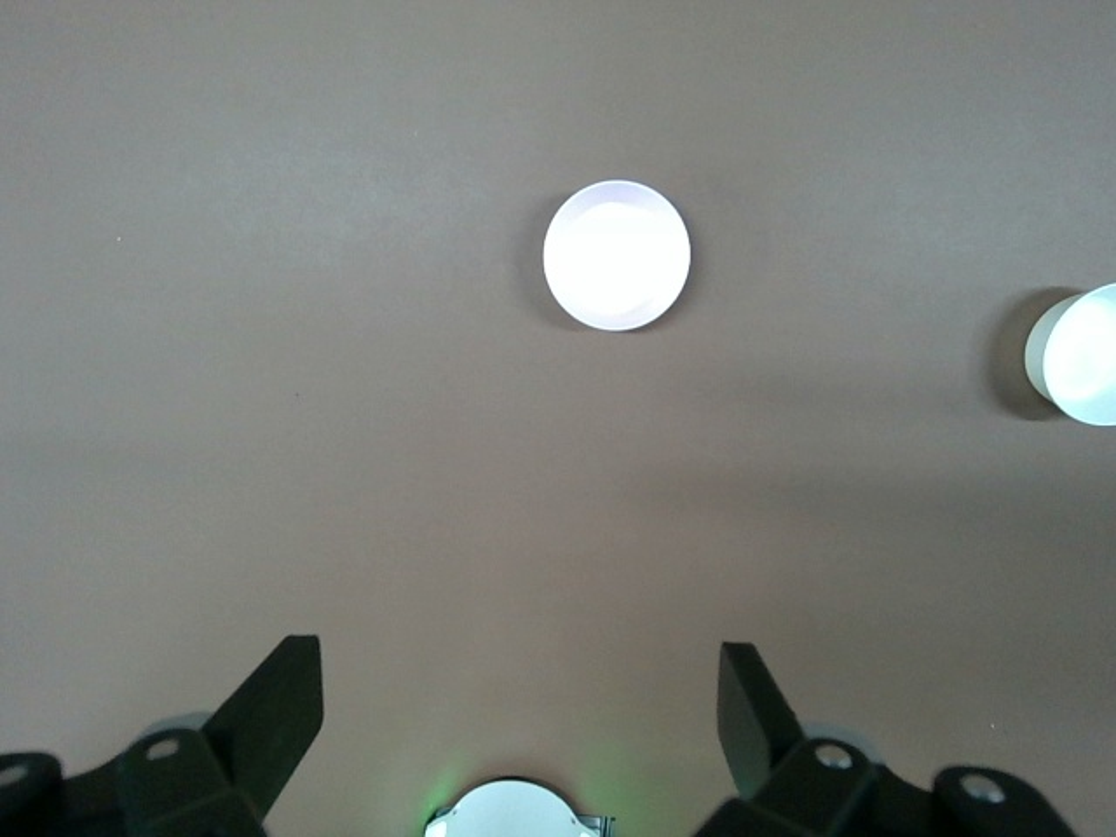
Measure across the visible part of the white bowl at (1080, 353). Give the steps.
Real span ~ 9.9 cm
Edge pixels: (1068, 297), (1068, 415)
Apparent span = 415 - 297 = 118 px
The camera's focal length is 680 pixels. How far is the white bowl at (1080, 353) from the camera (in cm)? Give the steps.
Distance = focal length * real span / apparent span = 680 * 9.9 / 118 = 57.1 cm
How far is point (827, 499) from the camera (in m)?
0.630
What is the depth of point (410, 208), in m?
0.595
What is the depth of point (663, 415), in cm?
62.3
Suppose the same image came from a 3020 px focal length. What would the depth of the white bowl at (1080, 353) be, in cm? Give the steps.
Distance = focal length * real span / apparent span = 3020 * 9.9 / 118 = 253.4 cm
